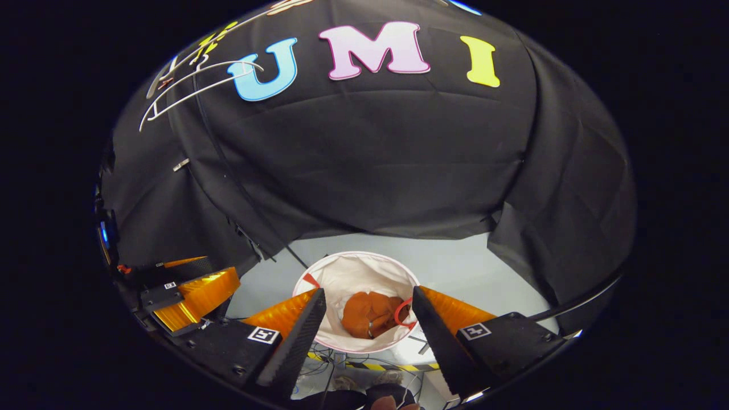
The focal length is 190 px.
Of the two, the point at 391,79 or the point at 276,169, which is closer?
the point at 391,79

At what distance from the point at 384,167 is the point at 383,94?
12.08 inches

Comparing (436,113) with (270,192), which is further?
(270,192)

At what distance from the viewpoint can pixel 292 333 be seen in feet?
0.245

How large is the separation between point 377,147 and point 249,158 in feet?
1.774

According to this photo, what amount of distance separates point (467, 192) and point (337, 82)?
0.727 meters

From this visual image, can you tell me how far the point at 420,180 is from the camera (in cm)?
69.7

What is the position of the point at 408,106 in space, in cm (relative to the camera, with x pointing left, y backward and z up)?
(-13.6, -49.1, 38.2)

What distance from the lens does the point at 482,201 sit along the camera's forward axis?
76.2 centimetres

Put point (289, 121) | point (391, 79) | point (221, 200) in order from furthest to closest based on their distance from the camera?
point (221, 200) > point (289, 121) > point (391, 79)

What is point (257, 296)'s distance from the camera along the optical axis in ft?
3.043

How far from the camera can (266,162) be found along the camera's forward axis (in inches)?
25.23

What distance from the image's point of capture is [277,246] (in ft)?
3.686

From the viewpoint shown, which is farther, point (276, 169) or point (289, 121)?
point (276, 169)

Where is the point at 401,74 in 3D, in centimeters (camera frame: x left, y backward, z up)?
(-11.2, -40.9, 48.5)

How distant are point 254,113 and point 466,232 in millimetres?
1194

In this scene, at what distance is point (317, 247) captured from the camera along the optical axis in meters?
1.056

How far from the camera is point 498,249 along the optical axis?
0.805 m

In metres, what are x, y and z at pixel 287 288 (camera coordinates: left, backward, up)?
(0.492, -0.955, -0.559)

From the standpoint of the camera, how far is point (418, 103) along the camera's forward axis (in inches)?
18.90

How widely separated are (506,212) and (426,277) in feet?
1.864

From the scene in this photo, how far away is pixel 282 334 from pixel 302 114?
2.138ft

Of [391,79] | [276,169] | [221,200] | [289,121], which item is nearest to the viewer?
[391,79]
